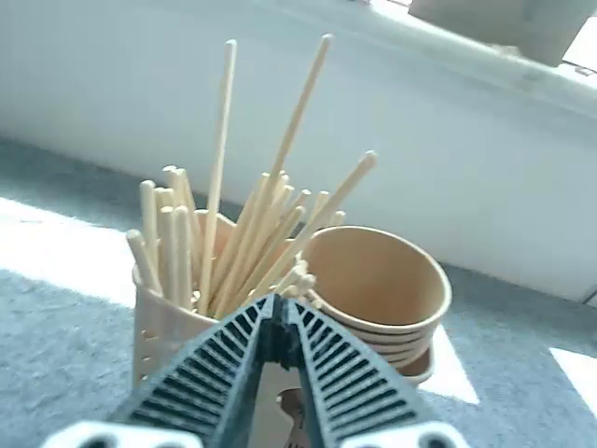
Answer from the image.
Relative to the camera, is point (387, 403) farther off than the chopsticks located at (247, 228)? no
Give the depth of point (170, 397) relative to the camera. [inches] 3.4 inches
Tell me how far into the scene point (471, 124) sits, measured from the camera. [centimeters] 47.4 centimeters
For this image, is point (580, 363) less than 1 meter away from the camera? yes
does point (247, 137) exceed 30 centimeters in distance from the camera yes
